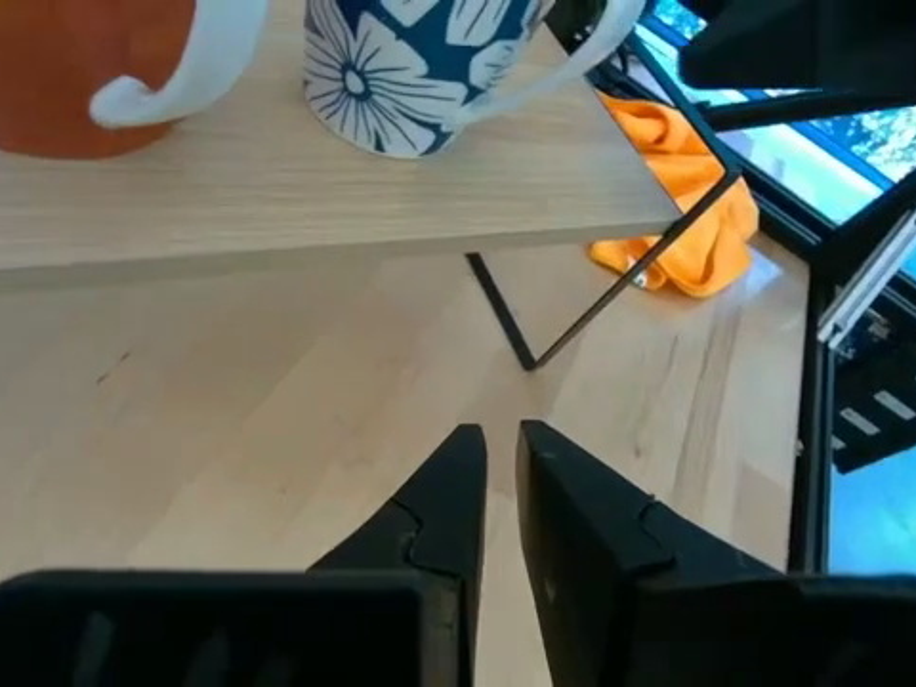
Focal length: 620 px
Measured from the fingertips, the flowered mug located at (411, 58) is 136 mm away.
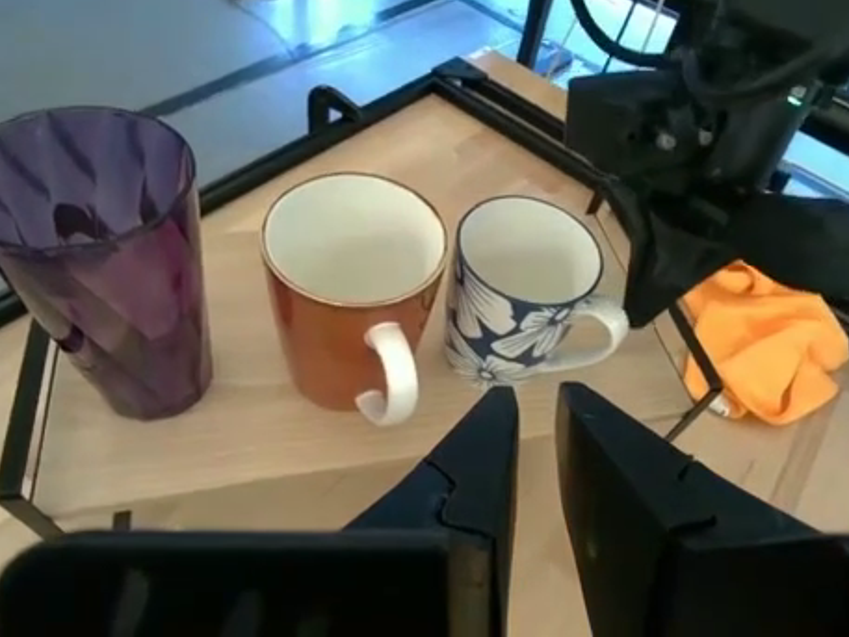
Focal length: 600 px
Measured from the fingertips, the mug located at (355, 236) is 224 mm away.
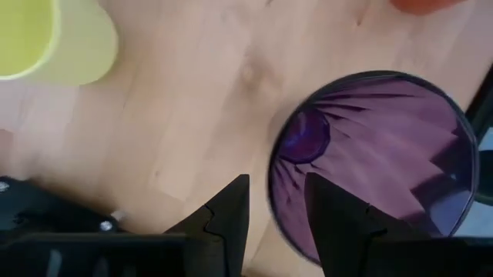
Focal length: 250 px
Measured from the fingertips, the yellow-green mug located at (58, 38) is 155 mm away.
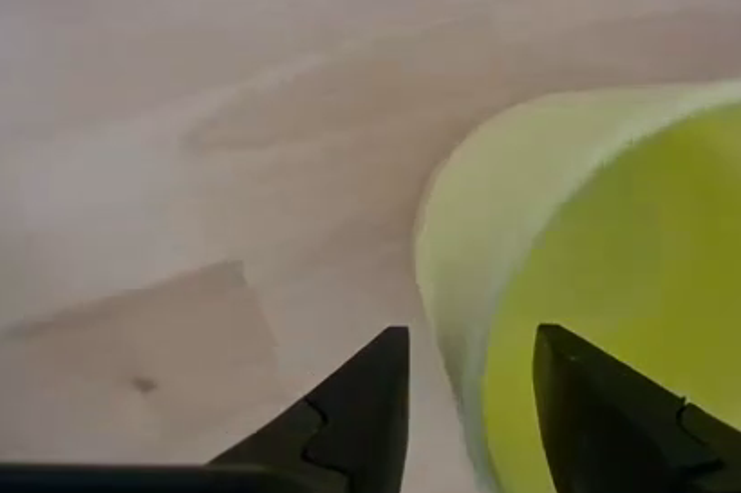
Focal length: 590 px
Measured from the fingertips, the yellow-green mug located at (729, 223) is 88 mm away.
